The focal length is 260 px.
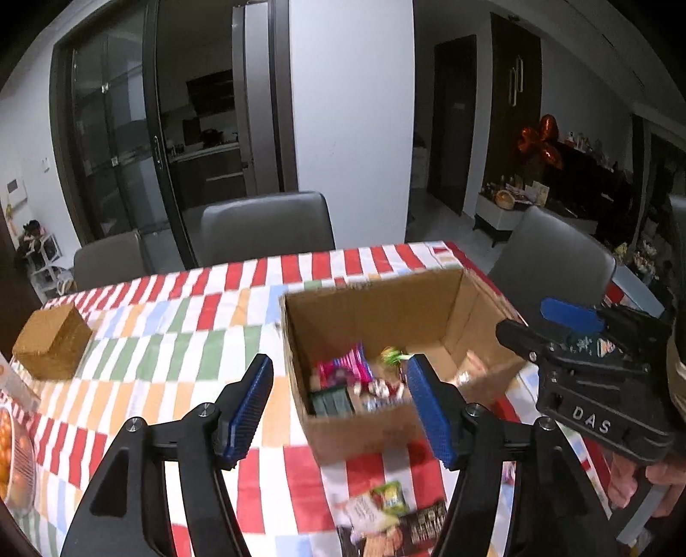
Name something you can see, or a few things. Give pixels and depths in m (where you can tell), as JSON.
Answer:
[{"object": "woven brown box", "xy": [52, 343]}, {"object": "dark green packet", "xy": [332, 401], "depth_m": 0.302}, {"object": "open cardboard box", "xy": [373, 313], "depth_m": 0.317}, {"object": "small green-and-yellow candy", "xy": [392, 356], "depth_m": 0.350}]

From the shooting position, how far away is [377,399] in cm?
31.7

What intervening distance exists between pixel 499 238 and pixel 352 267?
2212mm

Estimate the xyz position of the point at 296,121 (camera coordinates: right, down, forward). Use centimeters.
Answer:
(-19.9, -79.0, 103.4)

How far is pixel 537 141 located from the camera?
163.8 cm

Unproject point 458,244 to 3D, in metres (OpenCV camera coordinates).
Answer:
(1.046, -0.412, 2.141)

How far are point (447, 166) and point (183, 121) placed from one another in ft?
11.209

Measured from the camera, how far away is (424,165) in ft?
10.169

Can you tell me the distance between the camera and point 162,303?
0.494 meters

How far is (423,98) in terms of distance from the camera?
260.8cm

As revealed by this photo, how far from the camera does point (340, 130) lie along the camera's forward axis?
109.0 cm

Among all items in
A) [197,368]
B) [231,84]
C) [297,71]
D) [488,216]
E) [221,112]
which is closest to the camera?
[197,368]

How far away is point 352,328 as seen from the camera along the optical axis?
325 mm

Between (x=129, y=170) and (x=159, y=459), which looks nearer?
(x=159, y=459)

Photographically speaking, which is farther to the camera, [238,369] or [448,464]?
[238,369]

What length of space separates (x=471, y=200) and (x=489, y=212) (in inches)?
15.27

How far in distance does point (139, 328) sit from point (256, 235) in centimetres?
39.4

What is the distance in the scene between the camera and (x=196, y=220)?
2715mm
